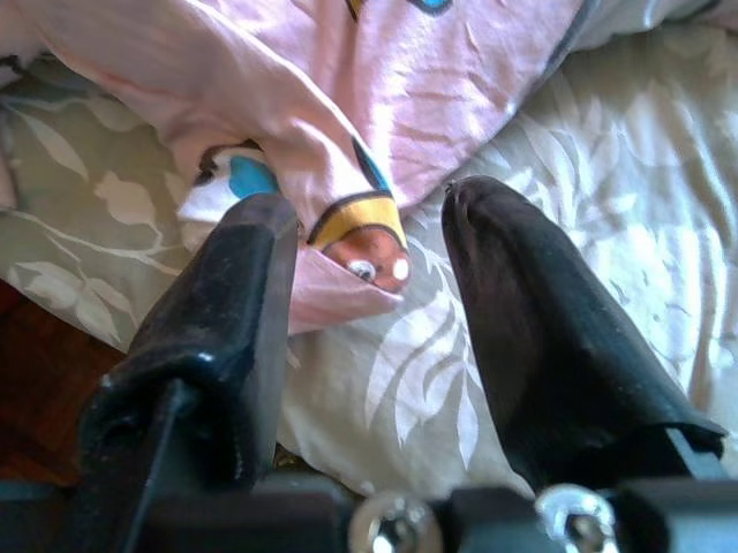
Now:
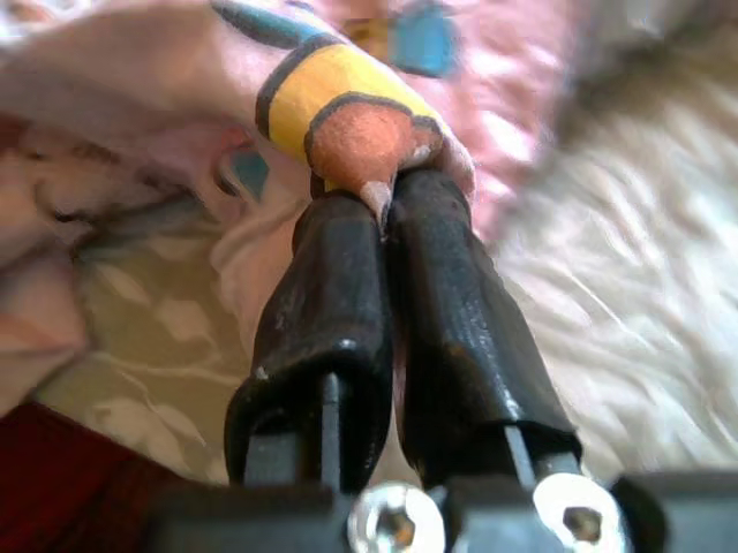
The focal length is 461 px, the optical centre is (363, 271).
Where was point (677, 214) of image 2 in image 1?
[604, 210]
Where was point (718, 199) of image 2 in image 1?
[640, 205]
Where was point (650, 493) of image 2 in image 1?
on the gripper
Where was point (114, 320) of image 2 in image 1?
[45, 183]
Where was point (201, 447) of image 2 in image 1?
[133, 325]
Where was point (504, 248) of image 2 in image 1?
hidden
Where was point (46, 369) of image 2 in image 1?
out of view
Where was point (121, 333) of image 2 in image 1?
[53, 199]
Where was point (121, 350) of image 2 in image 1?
[53, 217]
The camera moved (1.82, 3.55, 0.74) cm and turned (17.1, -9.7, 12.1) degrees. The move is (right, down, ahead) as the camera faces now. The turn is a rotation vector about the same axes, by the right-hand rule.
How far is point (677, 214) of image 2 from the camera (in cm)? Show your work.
In image 1: (604, 210)
Lens distortion: small
Without the rotation = (604, 210) rotated by (-17.1, 9.7, -12.1) degrees = (704, 286)
Disparity in y = 286 - 214 = 72 px
Pixels from centre = 286 - 271 = 15 px
Depth = (focal length * move down - pixels from centre * move ahead) / disparity = (461 * 3.55 - 15 * 0.74) / 72 = (1636.55 - 11.1) / 72 = 1625.45 / 72 = 22.6 cm
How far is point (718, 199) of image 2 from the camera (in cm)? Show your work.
In image 1: (640, 205)
Lens distortion: small
Without the rotation = (640, 205) rotated by (-17.1, 9.7, -12.1) degrees = (744, 271)
Disparity in y = 271 - 199 = 72 px
Pixels from centre = 271 - 271 = 0 px
Depth = (focal length * move down - pixels from centre * move ahead) / disparity = (461 * 3.55 - 0 * 0.74) / 72 = (1636.55 - 0) / 72 = 1636.55 / 72 = 22.7 cm
